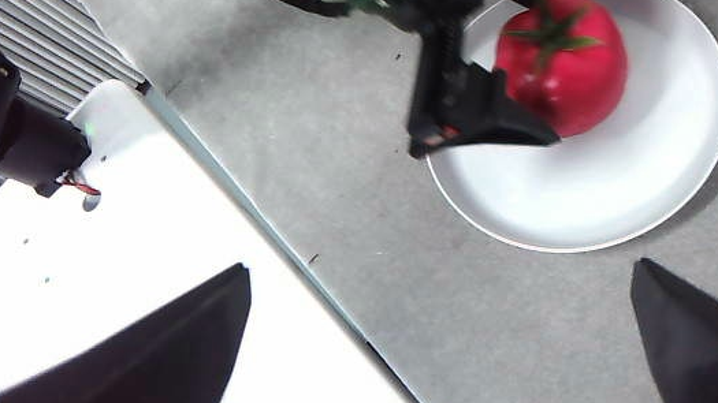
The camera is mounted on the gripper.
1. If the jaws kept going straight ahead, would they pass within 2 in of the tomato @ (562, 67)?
no
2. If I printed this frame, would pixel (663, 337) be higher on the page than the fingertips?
No.
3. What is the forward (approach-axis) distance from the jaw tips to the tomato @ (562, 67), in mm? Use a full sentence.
The forward distance from the fingertips along the gripper's axis to the tomato @ (562, 67) is 222 mm.
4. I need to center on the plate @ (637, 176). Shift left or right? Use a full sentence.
To bring the tool in line with the plate @ (637, 176), nudge it right.
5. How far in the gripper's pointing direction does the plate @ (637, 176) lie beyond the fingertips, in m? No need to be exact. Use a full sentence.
The axial distance from the jaws to the plate @ (637, 176) is 0.22 m.
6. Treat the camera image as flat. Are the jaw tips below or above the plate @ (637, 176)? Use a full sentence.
In the camera image, the jaw tips are below the plate @ (637, 176).
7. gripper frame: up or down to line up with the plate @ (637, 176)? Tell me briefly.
It's down.
